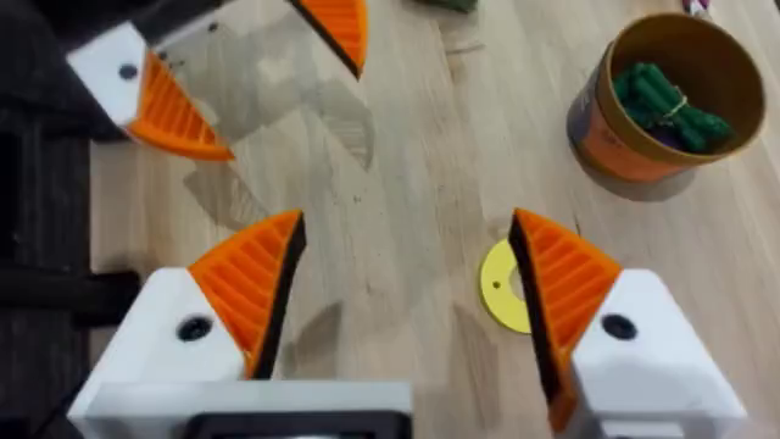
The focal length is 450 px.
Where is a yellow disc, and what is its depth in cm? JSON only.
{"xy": [505, 305], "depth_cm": 39.2}
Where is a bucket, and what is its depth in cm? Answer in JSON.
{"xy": [705, 62], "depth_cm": 41.5}
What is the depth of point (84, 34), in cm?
25.3
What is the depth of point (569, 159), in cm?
45.5
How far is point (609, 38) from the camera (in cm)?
50.0
